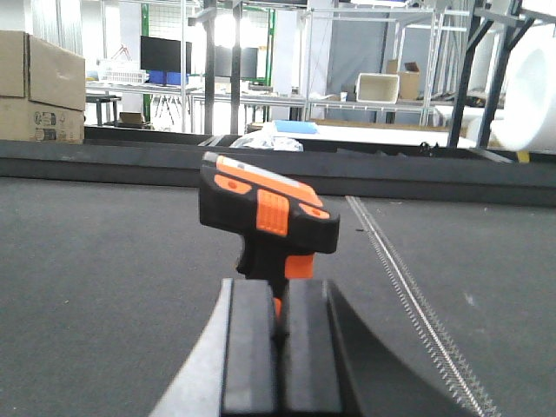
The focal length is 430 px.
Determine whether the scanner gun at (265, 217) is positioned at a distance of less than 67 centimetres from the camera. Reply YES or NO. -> YES.
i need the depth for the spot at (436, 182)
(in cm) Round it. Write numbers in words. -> Ninety-one centimetres.
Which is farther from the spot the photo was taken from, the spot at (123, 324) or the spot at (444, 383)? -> The spot at (123, 324).
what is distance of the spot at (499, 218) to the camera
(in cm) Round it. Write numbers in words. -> Eighty-two centimetres.
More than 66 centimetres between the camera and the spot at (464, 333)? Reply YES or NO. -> NO.
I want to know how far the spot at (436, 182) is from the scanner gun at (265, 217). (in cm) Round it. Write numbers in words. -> Seventy-three centimetres.
